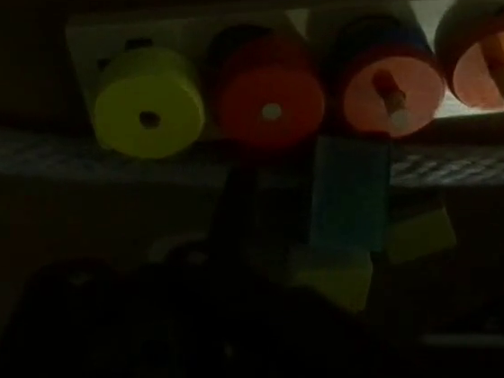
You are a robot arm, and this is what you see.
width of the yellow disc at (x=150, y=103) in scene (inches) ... 1.4
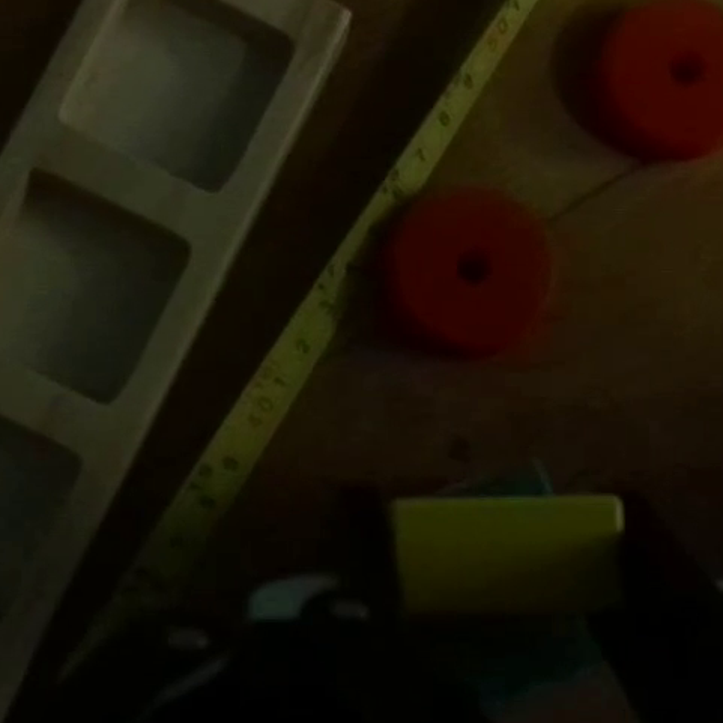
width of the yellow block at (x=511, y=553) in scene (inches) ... 0.6
